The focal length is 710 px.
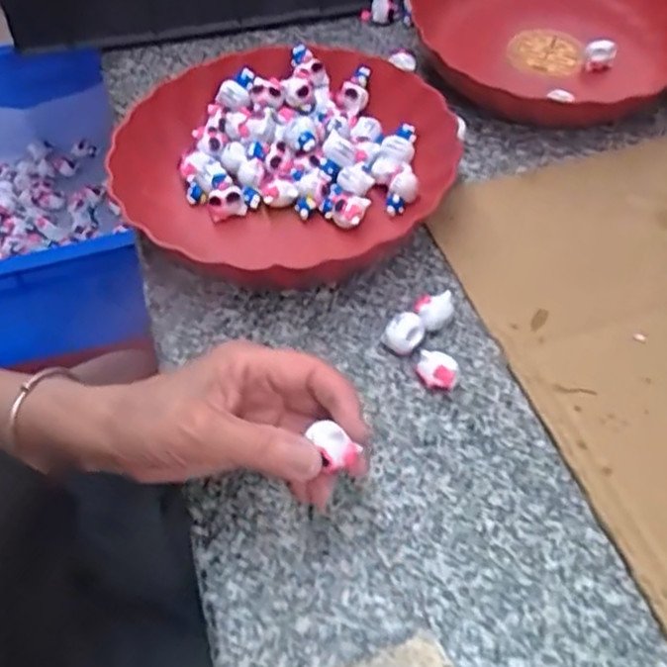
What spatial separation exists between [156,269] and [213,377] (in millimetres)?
187

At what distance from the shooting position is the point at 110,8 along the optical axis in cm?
69.6

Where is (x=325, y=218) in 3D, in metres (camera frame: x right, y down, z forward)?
(-0.006, -0.085, 0.524)

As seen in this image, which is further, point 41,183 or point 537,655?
point 41,183

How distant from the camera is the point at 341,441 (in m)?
0.336

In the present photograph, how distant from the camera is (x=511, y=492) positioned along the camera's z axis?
39.2 cm

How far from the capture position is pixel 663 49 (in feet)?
2.071

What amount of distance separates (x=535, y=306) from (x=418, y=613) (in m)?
0.212

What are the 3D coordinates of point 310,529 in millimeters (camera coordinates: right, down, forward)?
(-12, 106, 382)

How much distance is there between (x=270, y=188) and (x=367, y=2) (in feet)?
0.988

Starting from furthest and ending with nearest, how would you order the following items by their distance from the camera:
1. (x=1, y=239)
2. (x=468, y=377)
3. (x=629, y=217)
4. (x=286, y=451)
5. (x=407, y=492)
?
(x=1, y=239)
(x=629, y=217)
(x=468, y=377)
(x=407, y=492)
(x=286, y=451)

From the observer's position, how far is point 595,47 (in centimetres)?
62.2

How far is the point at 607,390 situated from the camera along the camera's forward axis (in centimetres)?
41.8

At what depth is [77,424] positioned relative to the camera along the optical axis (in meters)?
0.351

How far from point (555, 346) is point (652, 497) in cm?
10.7

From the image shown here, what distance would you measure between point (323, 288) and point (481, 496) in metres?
0.180

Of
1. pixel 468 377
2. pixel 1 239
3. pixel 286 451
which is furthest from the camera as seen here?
pixel 1 239

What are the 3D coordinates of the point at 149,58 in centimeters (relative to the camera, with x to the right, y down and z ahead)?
(-17.8, -26.6, 68.8)

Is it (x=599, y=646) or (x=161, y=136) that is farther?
(x=161, y=136)

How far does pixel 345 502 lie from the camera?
393 mm

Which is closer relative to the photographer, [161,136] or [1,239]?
[161,136]

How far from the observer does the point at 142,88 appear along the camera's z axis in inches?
26.27

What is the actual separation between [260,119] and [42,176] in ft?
1.702
